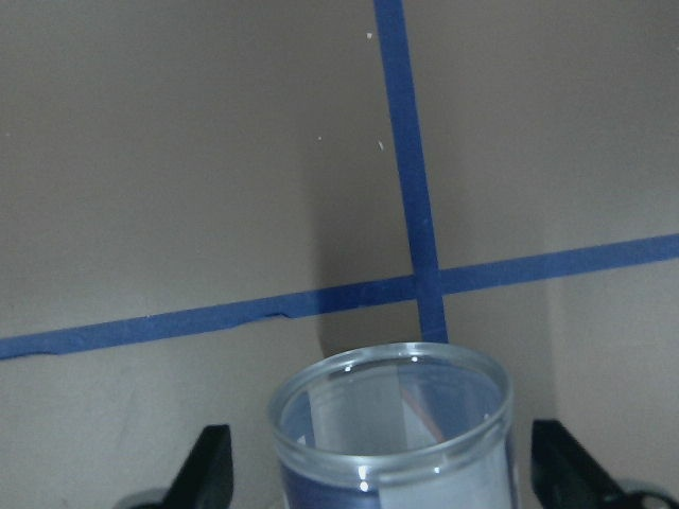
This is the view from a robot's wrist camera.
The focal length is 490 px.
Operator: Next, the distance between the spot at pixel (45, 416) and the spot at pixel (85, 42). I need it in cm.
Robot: Approx. 14.3 cm
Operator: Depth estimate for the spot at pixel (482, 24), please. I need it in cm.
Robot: Approx. 17.7 cm
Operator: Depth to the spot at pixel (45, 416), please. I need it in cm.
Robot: Approx. 19.4 cm
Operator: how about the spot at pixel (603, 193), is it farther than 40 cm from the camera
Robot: No
